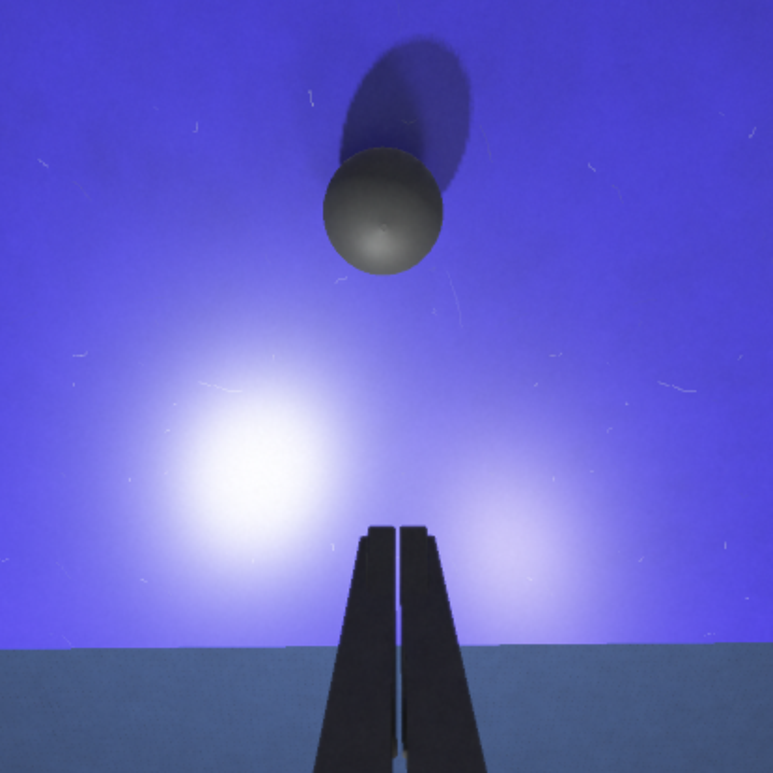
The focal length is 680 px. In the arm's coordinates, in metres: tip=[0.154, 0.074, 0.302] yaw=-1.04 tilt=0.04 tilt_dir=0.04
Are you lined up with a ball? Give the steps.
Ball: pixel (383, 211)
Spot straight below the gripper: (384, 224)
Error right in the picture ≈ 0.000 m
Error up in the picture ≈ 0.006 m
Picture right, in the arm's axes = (cos(yaw), sin(yaw)) = (cos(-1.04), sin(-1.04)) = (0.506, -0.862)
Picture up, in the arm's axes = (-sin(yaw), cos(yaw)) = (0.862, 0.506)
Move = error right * picture right + error up * picture up = 0.000 * (0.506, -0.862) + 0.006 * (0.862, 0.506) = (0.005, 0.003) m
New position = tip + move = (0.154, 0.074) + (0.005, 0.003) = (0.159, 0.077) m
Length of the move = sqrt(0.005^2 + 0.003^2) = 0.006 m
Lined up (within 0.02 m)? 0.006 < 0.02, so yes
